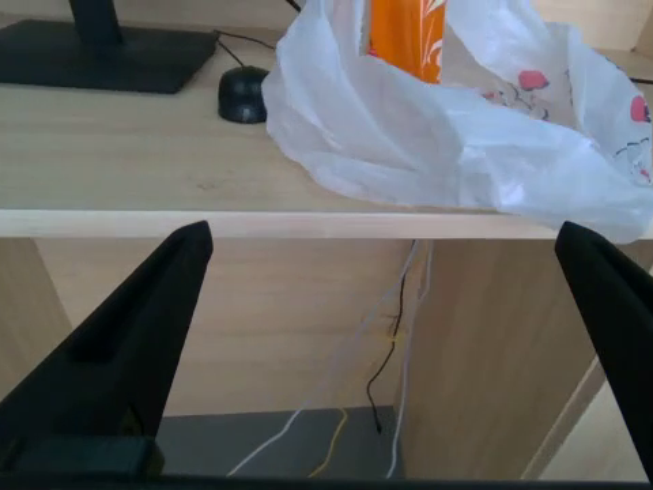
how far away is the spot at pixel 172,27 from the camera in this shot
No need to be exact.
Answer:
The depth is 580 millimeters.
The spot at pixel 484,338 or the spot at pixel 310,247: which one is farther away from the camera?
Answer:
The farther one is the spot at pixel 310,247.
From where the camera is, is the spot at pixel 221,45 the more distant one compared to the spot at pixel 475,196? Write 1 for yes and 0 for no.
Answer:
1
